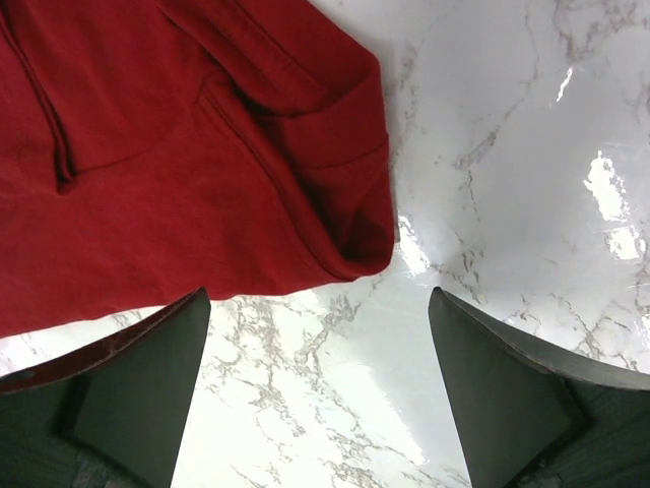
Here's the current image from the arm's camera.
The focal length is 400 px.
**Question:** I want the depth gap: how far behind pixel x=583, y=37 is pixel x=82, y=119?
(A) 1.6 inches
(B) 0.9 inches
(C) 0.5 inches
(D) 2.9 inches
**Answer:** D

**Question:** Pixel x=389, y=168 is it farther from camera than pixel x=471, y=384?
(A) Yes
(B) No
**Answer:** A

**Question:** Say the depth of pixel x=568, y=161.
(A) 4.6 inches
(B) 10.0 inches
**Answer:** A

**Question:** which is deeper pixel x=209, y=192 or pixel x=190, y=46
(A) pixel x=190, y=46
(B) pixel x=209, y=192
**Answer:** B

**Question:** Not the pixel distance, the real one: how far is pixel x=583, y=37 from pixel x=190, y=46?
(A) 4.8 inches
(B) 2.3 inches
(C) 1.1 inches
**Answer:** A

